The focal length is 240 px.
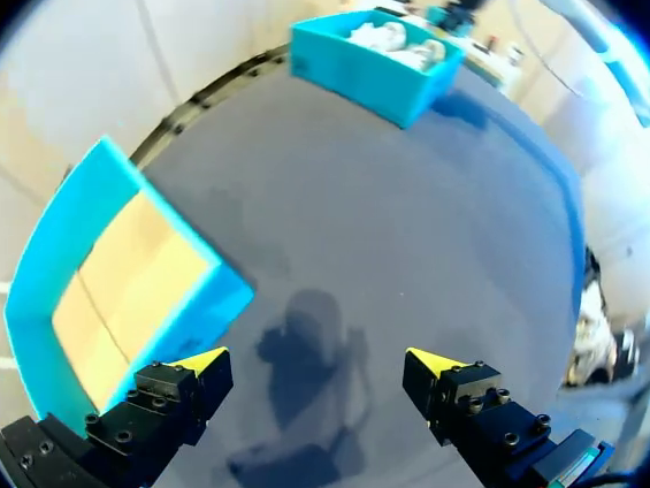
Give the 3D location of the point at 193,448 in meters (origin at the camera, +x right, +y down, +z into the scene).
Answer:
(-0.183, 0.282, 0.211)

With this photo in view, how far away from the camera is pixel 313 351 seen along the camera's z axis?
0.928 feet

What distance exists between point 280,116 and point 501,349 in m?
0.58

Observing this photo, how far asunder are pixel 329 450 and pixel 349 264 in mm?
262

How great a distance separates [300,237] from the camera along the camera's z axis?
333 mm

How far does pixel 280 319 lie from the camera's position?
0.961ft

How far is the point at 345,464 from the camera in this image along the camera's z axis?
229 millimetres

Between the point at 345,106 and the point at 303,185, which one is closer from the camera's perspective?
the point at 303,185

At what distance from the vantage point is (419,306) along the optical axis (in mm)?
315

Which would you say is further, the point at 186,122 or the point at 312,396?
the point at 186,122

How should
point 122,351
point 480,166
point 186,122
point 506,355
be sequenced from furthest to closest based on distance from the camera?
point 186,122 > point 480,166 > point 506,355 > point 122,351

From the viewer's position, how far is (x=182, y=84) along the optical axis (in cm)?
121.4

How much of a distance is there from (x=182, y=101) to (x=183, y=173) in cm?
154.6

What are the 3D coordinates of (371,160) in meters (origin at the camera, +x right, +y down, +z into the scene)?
(0.079, -0.143, 0.395)

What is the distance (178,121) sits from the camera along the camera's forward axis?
4.554 ft

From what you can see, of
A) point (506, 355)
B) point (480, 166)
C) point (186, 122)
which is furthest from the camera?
point (186, 122)

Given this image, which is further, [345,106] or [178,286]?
[345,106]

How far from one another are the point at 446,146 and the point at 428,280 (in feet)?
0.98

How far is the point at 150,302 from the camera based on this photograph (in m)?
0.27

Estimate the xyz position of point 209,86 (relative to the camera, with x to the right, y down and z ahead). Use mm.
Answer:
(-915, -1300, 1517)

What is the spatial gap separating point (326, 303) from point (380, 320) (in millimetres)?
76

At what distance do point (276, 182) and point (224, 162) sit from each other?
102mm

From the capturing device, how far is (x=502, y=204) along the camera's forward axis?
40.4 centimetres
